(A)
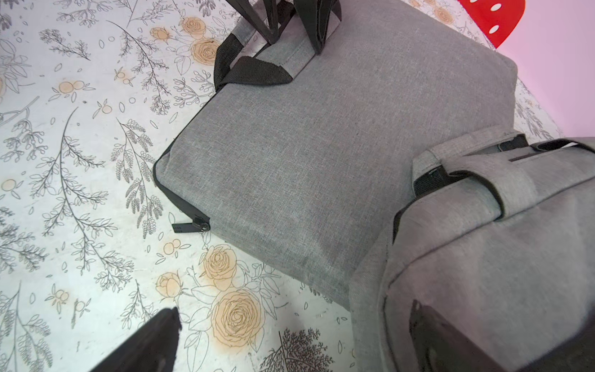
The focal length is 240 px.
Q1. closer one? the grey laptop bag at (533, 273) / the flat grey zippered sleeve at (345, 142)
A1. Should be the grey laptop bag.

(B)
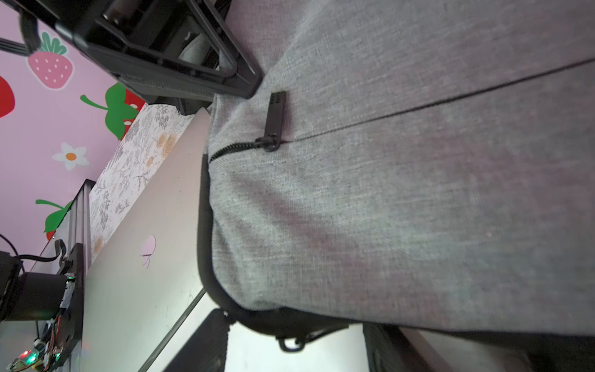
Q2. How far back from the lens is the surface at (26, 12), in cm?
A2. About 11.9 centimeters.

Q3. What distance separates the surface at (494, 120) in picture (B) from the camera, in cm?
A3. I'd estimate 8.2 centimeters.

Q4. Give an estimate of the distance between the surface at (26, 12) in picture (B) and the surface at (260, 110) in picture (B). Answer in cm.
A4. About 12.4 centimeters apart.

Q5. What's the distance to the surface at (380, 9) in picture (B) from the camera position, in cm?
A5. I'd estimate 11.0 centimeters.

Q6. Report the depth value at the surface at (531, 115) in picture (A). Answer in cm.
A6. Maybe 37.8 centimeters.

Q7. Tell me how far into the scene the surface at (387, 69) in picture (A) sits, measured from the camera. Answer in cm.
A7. The surface at (387, 69) in picture (A) sits about 27.2 centimeters away.

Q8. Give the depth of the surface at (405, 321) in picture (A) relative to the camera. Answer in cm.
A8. Close to 11.1 centimeters.

